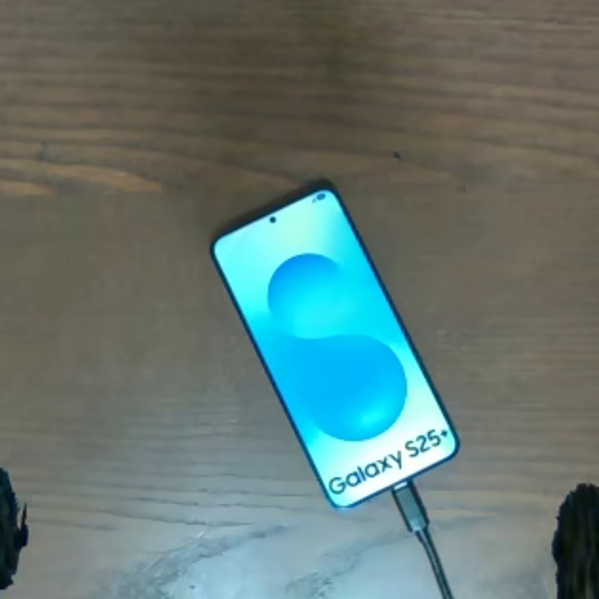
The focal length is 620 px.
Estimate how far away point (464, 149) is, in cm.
34.2
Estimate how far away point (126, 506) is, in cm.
32.4
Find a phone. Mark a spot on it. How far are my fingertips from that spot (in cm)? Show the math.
Where the fingertips would meet: pixel (282, 521), depth ≈ 9.5 cm
Phone: pixel (293, 263), depth ≈ 32.6 cm
Forward = object depth - fingertip depth = 32.6 - 9.5 = 23.1 cm
Right of the fingertips ≈ 0.3 cm
Down from the fingertips ≈ -5.4 cm
Straight-line distance = √(forward² + right² + down²) = √(23.1² + 0.3² + (-5.4)²) = 23.7 cm
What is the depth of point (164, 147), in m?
0.340
